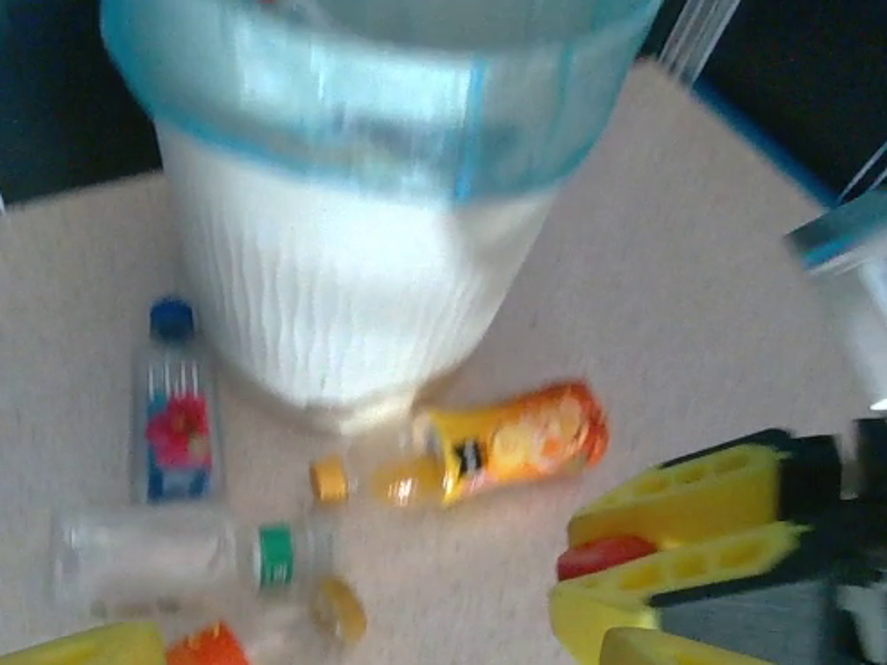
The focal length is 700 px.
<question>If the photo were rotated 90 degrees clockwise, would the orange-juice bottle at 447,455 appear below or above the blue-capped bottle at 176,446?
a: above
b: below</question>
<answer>b: below</answer>
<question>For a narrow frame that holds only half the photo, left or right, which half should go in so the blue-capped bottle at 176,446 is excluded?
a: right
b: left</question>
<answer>a: right</answer>
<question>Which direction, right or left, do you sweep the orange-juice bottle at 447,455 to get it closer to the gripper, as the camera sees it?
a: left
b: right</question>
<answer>a: left</answer>
